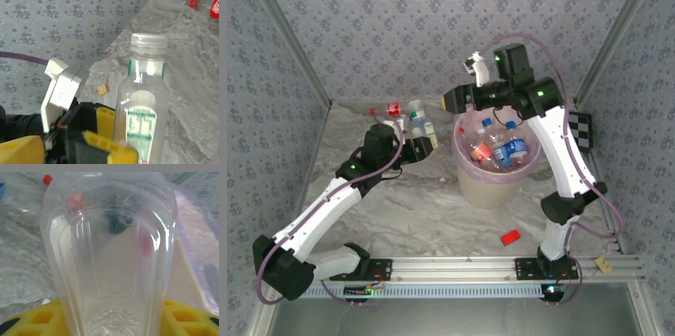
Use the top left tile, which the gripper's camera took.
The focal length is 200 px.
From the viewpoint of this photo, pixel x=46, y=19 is 663 mm away.
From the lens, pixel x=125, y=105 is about 222 mm away.
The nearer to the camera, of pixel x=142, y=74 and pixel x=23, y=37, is pixel x=142, y=74.
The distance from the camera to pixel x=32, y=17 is 639 mm.
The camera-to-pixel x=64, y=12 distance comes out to 680 mm.
